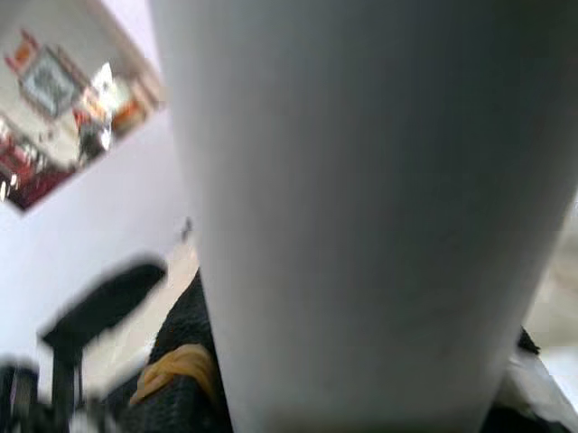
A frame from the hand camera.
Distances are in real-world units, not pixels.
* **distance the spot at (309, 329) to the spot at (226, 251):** 1.7cm
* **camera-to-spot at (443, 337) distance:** 5.6cm
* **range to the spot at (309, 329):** 5.5cm
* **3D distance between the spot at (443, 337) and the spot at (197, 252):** 4.3cm
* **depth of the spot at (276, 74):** 4.1cm
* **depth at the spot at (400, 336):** 5.4cm
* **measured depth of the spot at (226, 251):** 5.7cm
